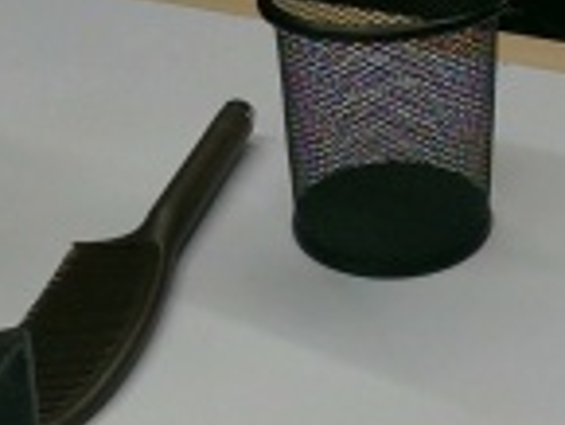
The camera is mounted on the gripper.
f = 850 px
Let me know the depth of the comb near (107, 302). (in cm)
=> Somewhere near 31.7 centimeters.
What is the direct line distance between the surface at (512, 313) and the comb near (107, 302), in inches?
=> My estimate is 5.8 inches.
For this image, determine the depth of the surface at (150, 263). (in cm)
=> It's 33.2 centimeters away.
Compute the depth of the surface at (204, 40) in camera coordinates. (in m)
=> Depth: 0.559 meters.
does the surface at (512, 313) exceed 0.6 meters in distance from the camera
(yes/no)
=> No
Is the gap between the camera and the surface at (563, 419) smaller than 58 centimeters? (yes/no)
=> Yes
